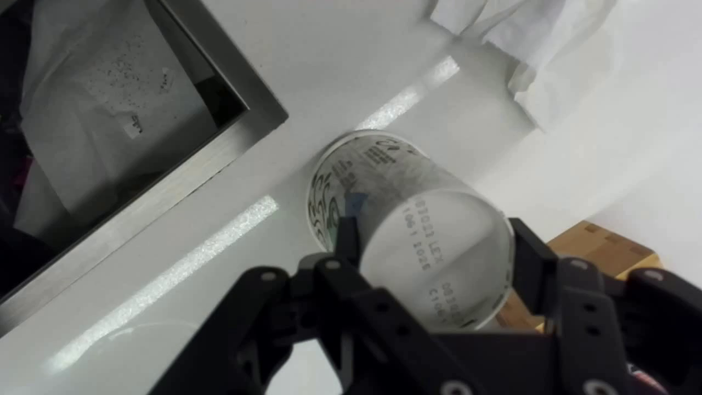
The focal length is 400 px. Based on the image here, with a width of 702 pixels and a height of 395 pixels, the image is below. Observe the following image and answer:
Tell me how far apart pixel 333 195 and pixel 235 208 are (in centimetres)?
8.5

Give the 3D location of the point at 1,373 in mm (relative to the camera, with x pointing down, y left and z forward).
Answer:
(113, 228, 261)

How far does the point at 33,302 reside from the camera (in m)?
0.25

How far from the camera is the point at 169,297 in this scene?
0.26 meters

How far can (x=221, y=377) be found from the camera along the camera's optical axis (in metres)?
0.08

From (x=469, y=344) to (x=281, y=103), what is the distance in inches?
7.36

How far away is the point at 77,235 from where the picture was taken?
408mm

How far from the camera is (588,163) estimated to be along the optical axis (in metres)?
0.27

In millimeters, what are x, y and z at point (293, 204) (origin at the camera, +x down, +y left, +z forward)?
(4, 38, 256)

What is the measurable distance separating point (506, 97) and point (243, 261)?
198 millimetres

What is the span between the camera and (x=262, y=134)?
241mm

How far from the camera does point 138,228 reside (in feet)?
0.81

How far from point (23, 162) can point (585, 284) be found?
52.2 cm

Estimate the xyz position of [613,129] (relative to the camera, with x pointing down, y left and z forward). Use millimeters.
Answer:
(-46, -173, 268)

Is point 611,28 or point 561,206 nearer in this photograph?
point 611,28

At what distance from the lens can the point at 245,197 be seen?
0.25m

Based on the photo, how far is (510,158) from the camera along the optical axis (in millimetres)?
265

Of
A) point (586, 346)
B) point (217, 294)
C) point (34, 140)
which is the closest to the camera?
point (586, 346)

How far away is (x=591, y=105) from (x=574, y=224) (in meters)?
0.08

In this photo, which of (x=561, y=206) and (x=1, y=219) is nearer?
(x=561, y=206)

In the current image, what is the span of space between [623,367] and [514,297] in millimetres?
190

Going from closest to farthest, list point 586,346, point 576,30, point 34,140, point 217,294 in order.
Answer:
point 586,346 < point 576,30 < point 217,294 < point 34,140
